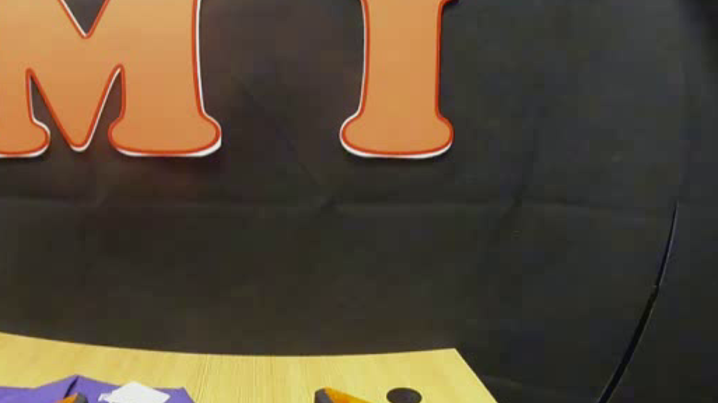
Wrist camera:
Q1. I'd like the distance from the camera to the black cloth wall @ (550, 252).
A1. About 712mm

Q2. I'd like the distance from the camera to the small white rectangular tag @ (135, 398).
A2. About 497mm

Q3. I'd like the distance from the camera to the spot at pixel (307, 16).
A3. About 515mm

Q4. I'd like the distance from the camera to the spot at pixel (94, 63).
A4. About 464mm

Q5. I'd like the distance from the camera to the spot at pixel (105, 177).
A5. About 525mm

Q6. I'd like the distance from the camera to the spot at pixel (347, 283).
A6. About 667mm

